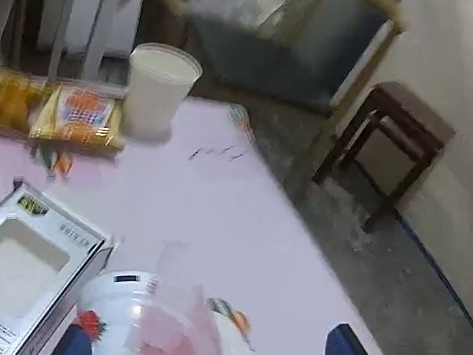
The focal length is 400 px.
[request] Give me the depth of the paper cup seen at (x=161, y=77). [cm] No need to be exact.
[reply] 36 cm.
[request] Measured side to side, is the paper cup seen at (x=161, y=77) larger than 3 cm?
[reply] Yep.
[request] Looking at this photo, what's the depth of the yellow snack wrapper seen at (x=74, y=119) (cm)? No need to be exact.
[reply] 37 cm.
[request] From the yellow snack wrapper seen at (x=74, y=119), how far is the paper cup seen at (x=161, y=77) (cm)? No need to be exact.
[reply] 9 cm.
